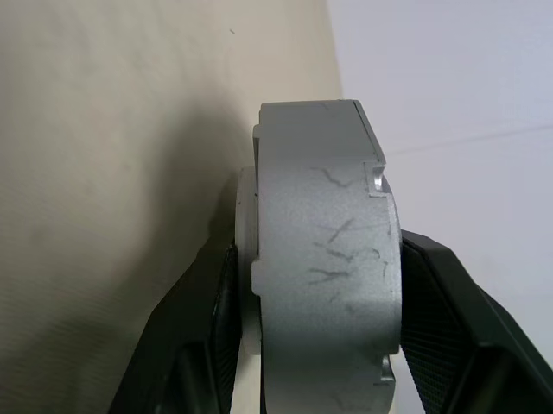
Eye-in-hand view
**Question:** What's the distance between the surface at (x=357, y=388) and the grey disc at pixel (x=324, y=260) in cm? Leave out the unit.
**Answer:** 2.9

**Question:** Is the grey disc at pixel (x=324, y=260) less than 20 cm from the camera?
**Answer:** yes

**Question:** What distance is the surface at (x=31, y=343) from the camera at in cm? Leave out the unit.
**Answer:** 6.1

